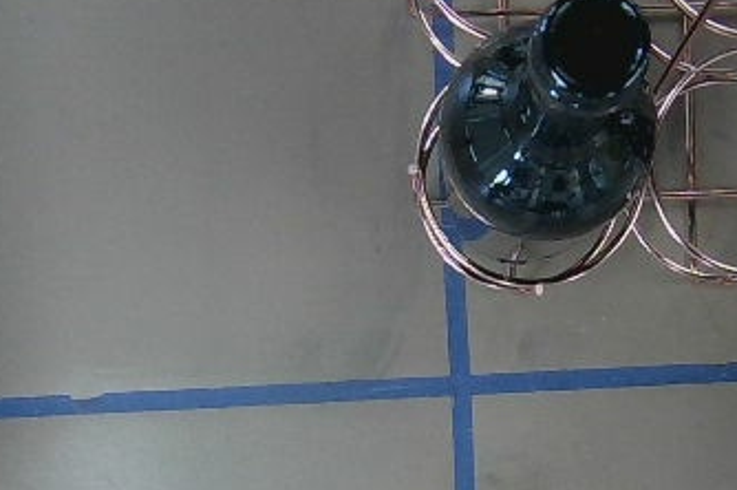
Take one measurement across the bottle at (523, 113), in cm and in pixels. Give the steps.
Actual span ≈ 6.9 cm
Opposite edges: (440, 113), (654, 113)
Span in pixels = 654 − 440 = 214 px
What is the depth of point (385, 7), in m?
0.483
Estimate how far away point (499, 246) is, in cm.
48.8
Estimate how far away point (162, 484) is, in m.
0.501
